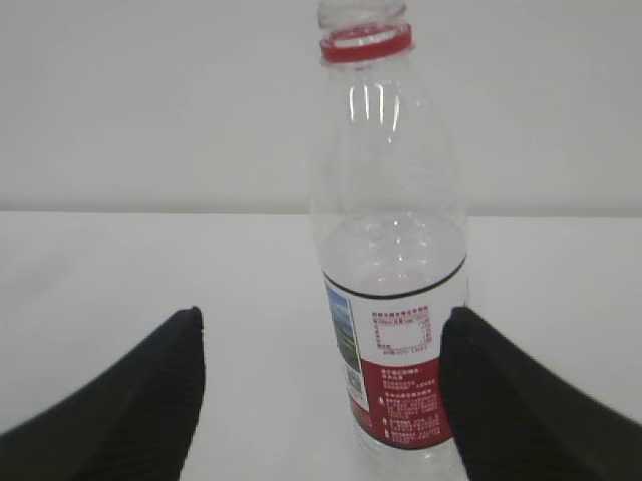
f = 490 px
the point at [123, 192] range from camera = 58.4cm.
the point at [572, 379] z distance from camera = 28.7cm.
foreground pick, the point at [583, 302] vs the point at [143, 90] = The point at [583, 302].
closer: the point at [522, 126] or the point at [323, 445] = The point at [323, 445].
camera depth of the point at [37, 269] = 51.3cm.
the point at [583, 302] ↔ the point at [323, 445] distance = 19.8cm.
